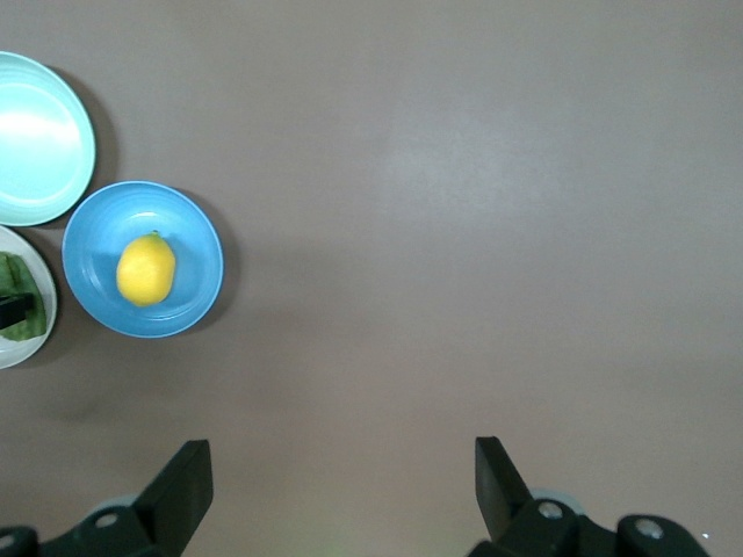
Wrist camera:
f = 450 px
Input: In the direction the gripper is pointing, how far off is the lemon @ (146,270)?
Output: Approximately 36.5 cm.
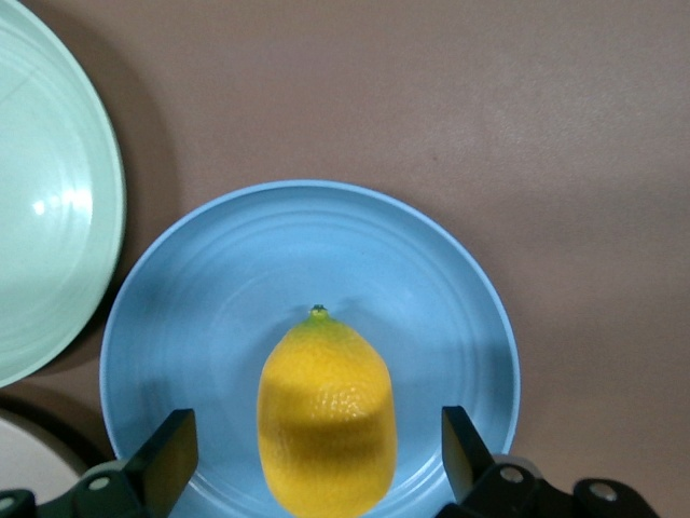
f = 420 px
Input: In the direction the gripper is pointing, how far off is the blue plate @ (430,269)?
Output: Approximately 3.8 cm.
